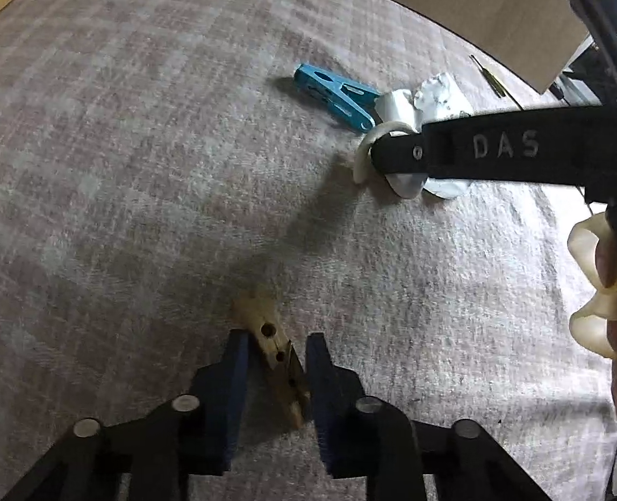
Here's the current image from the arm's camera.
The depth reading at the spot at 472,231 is 18.6 cm.
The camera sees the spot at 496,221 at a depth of 19.6 cm.
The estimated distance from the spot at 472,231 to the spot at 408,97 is 9.6 cm.
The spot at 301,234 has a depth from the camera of 15.5 cm.
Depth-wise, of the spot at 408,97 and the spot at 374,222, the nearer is the spot at 374,222.
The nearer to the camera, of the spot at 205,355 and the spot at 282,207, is the spot at 205,355.
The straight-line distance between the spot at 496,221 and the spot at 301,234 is 13.7 cm.
